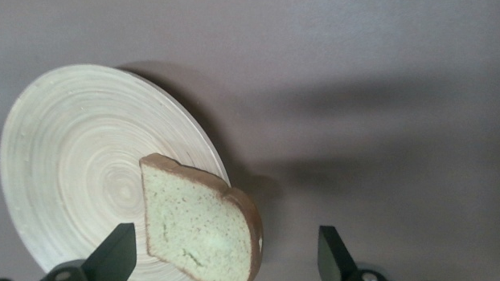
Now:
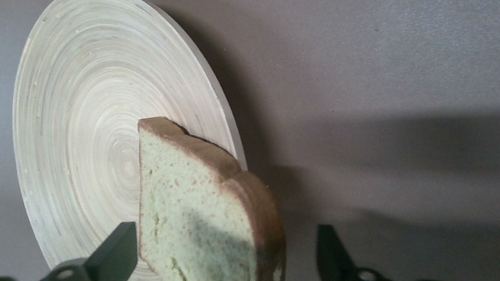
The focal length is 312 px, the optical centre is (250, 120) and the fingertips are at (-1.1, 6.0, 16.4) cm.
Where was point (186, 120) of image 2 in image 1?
[178, 155]
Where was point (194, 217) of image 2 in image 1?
[202, 219]
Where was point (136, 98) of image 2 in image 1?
[129, 140]
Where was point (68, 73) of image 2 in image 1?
[59, 124]
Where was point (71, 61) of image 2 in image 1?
[61, 114]
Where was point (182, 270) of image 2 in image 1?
[192, 254]
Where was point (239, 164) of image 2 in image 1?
[226, 182]
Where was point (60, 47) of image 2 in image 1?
[51, 105]
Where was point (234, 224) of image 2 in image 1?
[233, 219]
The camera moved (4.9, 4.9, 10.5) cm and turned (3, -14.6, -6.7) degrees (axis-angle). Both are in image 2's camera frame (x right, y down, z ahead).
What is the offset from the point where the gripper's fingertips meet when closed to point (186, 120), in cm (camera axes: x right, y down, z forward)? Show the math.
Match in image 1: (178, 155)
Lens distortion: small
With the camera's turn undone = (178, 155) rotated by (-3, 14.6, 6.7) degrees = (254, 167)
Parallax in x = 254 - 186 = 68 px
Pixels from centre = 254 - 250 = 4 px
Depth = (focal length * move right - pixels from centre * move ahead) / parallax = (312 * 4.9 - 4 * 10.5) / 68 = (1528.8 - 42) / 68 = 1486.8 / 68 = 21.9 cm
Right of the camera = (x - centre x) * depth / focal length = (186 - 250) * 21.9 / 312 = -4.5 cm
Down from the camera = (y - centre y) * depth / focal length = (120 - 120) * 21.9 / 312 = 0.0 cm
From the fingertips = (right, down, depth) - fingertips = (-4.5, 0.0, 21.9) - (-1.1, 6.0, 16.4) = (-3.4, -6.0, 5.5) cm
Between the fingers? no
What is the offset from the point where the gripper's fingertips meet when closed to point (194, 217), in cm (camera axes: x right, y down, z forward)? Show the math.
Match in image 1: (202, 219)
Lens distortion: small
With the camera's turn undone = (202, 219) rotated by (-3, 14.6, 6.7) degrees = (269, 234)
Parallax in x = 269 - 194 = 75 px
Pixels from centre = 269 - 250 = 19 px
Depth = (focal length * move right - pixels from centre * move ahead) / parallax = (312 * 4.9 - 19 * 10.5) / 75 = (1528.8 - 199.5) / 75 = 1329.3 / 75 = 17.7 cm
Right of the camera = (x - centre x) * depth / focal length = (194 - 250) * 17.7 / 312 = -3.2 cm
Down from the camera = (y - centre y) * depth / focal length = (217 - 120) * 17.7 / 312 = 5.5 cm
From the fingertips = (right, down, depth) - fingertips = (-3.2, 5.5, 17.7) - (-1.1, 6.0, 16.4) = (-2.1, -0.5, 1.3) cm
Between the fingers? maybe
